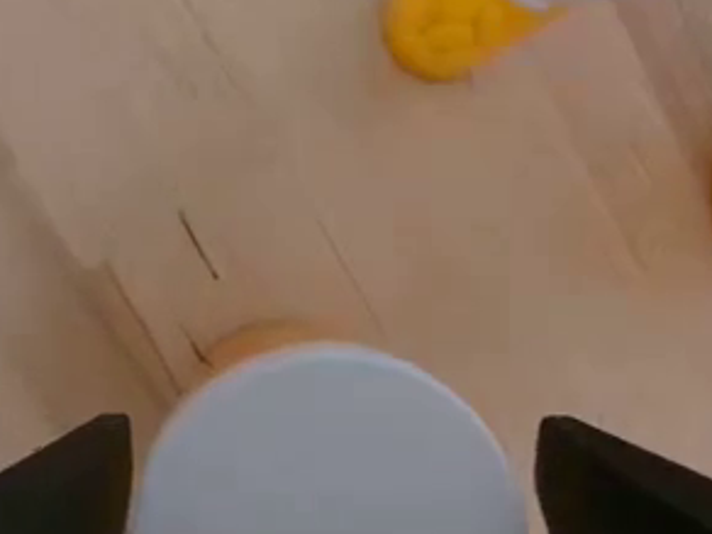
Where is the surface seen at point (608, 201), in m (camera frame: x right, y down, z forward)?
(0.050, -0.013, 0.166)

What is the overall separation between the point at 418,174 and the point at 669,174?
0.052 metres

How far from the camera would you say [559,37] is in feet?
0.529

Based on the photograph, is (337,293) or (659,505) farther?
(337,293)

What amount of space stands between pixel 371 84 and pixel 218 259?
0.045 m

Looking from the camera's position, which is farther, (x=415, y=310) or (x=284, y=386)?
(x=415, y=310)

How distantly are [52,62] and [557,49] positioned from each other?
9.8 cm

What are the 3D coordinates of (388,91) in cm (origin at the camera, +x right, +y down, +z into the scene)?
(0.6, -3.4, 15.6)

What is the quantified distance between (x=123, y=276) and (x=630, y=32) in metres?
0.111

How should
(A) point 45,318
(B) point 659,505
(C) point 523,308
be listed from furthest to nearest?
(C) point 523,308, (A) point 45,318, (B) point 659,505

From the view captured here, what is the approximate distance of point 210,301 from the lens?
0.152m

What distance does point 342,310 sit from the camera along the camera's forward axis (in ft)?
0.520

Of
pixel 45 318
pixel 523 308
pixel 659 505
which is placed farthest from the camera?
pixel 523 308

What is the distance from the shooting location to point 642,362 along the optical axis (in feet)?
0.560

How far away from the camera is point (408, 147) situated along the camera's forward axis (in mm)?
158

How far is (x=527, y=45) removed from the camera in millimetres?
160

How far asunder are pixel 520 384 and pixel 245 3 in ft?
0.307

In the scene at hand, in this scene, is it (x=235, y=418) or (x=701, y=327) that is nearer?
(x=235, y=418)

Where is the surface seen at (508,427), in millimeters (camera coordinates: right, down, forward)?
(31, 33, 164)

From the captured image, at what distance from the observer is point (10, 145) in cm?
14.3

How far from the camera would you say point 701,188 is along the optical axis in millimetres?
168

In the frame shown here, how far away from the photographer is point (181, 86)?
148mm

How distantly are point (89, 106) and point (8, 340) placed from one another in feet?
0.155
